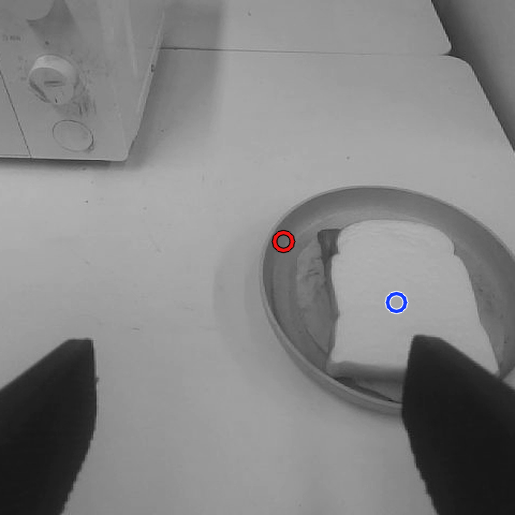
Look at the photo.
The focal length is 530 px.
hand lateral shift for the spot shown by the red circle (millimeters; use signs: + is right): 33
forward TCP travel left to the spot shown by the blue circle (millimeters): 218
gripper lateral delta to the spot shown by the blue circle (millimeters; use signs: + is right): 103
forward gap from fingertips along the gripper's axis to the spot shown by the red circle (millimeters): 301
